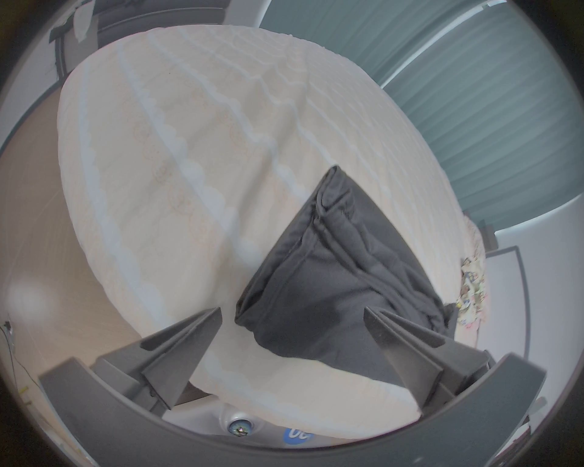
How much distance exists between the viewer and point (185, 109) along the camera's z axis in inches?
4.60

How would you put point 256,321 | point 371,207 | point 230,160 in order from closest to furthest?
point 256,321 < point 230,160 < point 371,207

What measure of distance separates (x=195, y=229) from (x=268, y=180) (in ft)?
0.246

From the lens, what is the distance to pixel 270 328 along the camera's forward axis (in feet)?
0.344

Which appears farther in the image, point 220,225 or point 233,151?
point 233,151

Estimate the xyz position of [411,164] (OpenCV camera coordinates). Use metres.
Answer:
(0.361, -0.206, 0.379)

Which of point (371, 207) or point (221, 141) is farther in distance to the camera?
point (371, 207)

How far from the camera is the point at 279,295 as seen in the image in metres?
0.112

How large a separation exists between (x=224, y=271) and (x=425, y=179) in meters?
0.627

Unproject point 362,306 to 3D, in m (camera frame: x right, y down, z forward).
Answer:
(0.070, 0.073, 0.141)

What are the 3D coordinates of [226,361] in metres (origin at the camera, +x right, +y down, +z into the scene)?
(-0.045, 0.090, 0.087)

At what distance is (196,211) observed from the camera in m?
0.104

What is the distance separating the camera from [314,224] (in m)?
0.142

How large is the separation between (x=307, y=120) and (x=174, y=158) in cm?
18.1

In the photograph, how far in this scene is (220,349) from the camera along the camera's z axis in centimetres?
8.8

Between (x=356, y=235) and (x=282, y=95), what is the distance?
8.78 inches

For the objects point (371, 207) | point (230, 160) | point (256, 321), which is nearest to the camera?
point (256, 321)

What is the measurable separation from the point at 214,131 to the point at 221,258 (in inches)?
4.68

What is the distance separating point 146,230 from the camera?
8.5cm

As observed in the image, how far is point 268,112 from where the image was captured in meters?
0.165

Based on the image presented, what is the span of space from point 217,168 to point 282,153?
7.0cm

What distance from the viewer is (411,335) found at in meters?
0.054
